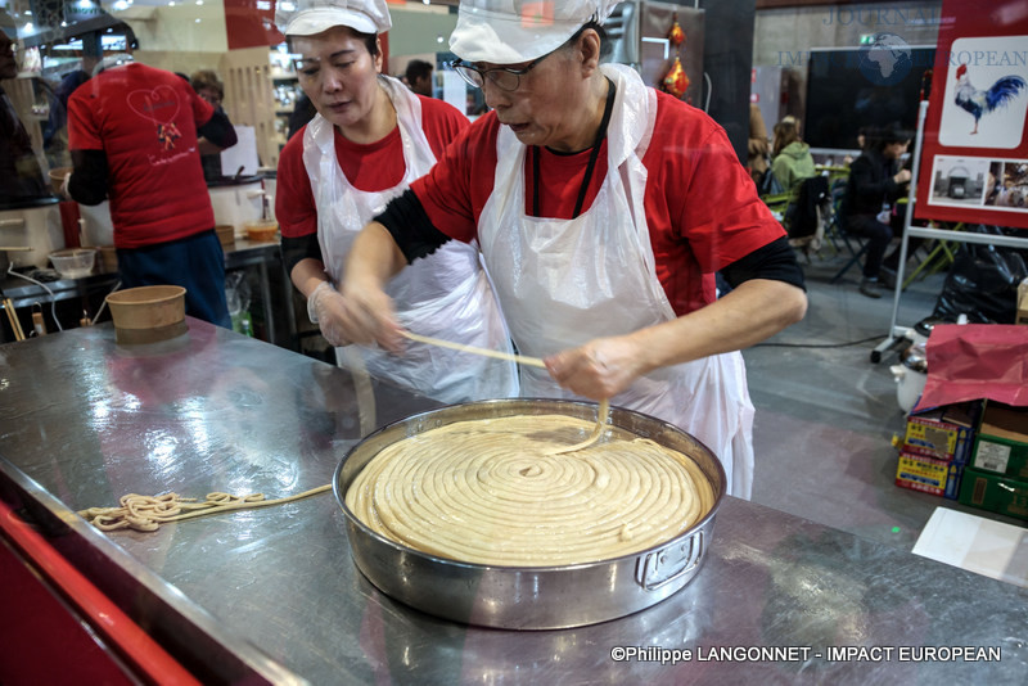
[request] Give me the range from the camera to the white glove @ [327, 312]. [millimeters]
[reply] Approximately 1766 mm.
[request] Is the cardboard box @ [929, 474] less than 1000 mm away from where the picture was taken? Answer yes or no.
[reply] No.
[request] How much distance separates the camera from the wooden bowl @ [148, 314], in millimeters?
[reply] Roughly 2295 mm.
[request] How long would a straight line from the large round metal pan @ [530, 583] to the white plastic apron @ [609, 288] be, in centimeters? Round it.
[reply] That's roughly 60 cm.
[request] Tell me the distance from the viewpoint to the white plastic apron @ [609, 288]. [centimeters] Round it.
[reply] It's 161 cm away.
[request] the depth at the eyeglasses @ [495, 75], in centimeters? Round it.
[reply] Looks like 146 cm.
